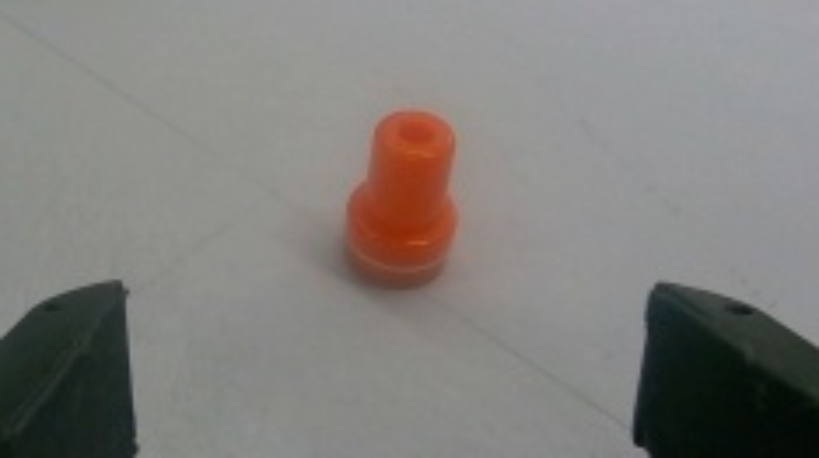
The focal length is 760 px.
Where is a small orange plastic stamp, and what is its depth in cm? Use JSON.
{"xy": [404, 197], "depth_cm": 16.7}
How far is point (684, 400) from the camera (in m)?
0.090
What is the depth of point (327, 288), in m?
0.182
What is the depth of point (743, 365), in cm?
8.0
